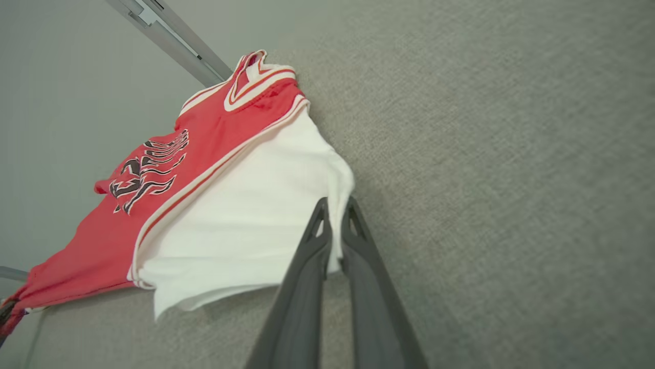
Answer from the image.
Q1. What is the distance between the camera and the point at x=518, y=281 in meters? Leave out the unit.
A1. 0.081

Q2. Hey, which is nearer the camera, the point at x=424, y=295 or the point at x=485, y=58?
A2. point at x=424, y=295

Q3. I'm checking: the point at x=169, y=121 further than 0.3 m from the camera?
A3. yes

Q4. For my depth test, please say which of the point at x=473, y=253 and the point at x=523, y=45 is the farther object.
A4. point at x=523, y=45

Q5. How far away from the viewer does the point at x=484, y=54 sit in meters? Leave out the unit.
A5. 0.130

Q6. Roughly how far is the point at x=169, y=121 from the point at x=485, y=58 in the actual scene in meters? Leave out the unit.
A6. 0.709

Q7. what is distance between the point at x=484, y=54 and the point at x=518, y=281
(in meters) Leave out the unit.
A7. 0.114

